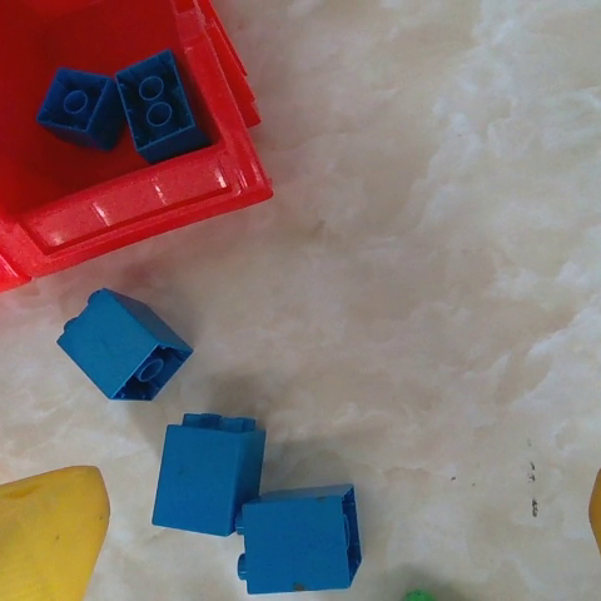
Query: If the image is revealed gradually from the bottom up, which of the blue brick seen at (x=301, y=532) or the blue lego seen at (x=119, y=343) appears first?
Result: The blue brick.
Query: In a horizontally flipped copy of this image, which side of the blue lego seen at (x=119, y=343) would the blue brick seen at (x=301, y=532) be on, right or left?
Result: Left.
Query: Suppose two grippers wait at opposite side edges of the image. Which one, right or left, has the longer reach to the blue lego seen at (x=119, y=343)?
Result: Right.
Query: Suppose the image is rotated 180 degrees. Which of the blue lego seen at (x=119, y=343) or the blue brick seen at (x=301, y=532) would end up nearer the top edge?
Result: The blue brick.
